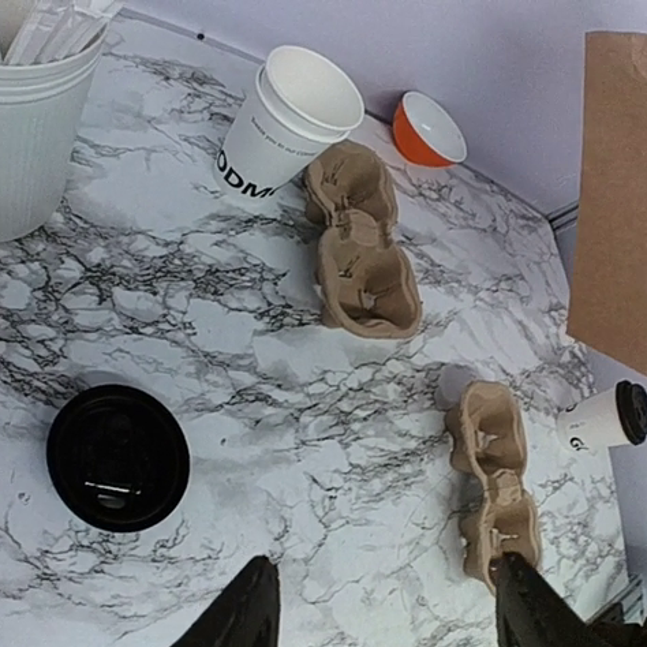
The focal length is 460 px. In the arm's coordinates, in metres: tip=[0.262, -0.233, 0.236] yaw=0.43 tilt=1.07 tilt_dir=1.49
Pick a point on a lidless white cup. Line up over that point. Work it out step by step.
Lidless white cup: at (299, 122)
Spot straight below the gripper: (148, 538)
Error right in the image ≈ 0.022 m
Error up in the image ≈ 0.271 m
Image right, in the arm's axes = (cos(yaw), sin(yaw)) = (cos(0.43), sin(0.43)) = (0.909, 0.417)
Image up, in the arm's axes = (-sin(yaw), cos(yaw)) = (-0.417, 0.909)
Move = error right × image right + error up × image up = 0.022 × (0.909, 0.417) + 0.271 × (-0.417, 0.909) = (-0.093, 0.256) m
Goal = tip + move = (0.262, -0.233) + (-0.093, 0.256) = (0.169, 0.023) m
Distance to move = √((-0.093)² + 0.256²) = 0.272 m
Lined up already (within 0.02 m)? 0.272 ≥ 0.02, so no
